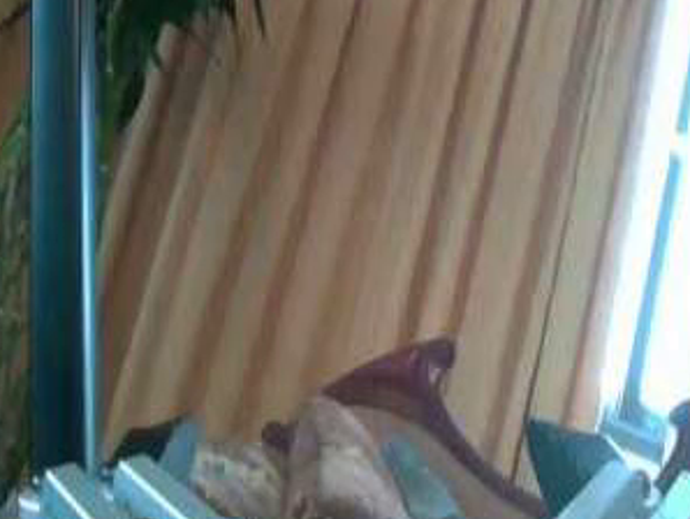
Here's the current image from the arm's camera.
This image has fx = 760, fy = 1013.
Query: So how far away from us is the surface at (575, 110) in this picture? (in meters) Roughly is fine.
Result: 2.38 meters
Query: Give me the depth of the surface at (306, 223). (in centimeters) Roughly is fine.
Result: 235 centimeters
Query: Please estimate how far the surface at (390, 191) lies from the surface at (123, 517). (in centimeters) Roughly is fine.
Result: 223 centimeters
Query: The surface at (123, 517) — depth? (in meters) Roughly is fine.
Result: 0.15 meters
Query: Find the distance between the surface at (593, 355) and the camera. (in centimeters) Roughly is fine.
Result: 226 centimeters
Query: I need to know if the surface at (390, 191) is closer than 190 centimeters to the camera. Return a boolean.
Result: false
